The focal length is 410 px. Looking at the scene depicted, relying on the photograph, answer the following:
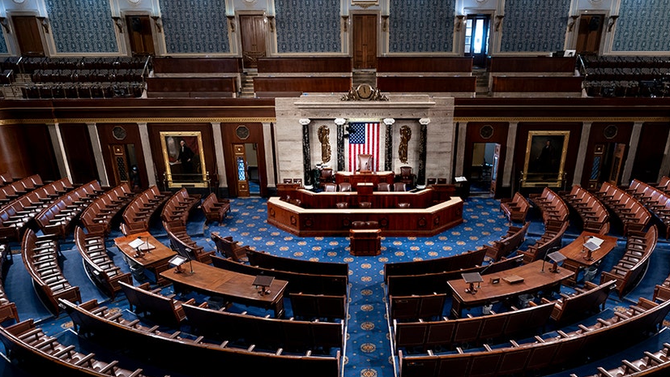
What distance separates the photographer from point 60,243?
1109cm

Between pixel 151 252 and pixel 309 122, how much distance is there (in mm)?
7781

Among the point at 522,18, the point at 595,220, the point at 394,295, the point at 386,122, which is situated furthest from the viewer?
the point at 522,18

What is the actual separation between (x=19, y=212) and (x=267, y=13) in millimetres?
11827

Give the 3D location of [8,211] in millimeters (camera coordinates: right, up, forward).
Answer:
(-8601, -656, 11354)

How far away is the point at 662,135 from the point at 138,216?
18038mm

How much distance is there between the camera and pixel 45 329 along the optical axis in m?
7.23

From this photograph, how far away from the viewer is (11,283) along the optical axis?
8893 millimetres

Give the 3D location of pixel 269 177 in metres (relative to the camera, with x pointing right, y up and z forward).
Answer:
(-2.50, 0.38, 16.08)

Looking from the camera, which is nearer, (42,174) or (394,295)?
(394,295)

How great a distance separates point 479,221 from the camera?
12808mm

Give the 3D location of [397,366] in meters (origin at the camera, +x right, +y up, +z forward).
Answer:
(0.93, -2.65, 5.78)

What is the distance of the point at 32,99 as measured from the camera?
15.5m

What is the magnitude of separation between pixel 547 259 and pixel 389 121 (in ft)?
25.6

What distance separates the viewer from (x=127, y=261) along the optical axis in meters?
9.64

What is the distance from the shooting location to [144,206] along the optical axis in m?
12.6

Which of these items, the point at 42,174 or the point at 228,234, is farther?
the point at 42,174

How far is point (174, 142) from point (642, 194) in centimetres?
1640

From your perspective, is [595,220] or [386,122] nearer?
[595,220]

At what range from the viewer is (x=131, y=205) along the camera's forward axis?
11.9 metres

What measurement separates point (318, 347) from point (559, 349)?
360cm

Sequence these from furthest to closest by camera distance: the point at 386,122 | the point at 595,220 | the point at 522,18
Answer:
1. the point at 522,18
2. the point at 386,122
3. the point at 595,220

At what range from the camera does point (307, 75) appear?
16.8 metres
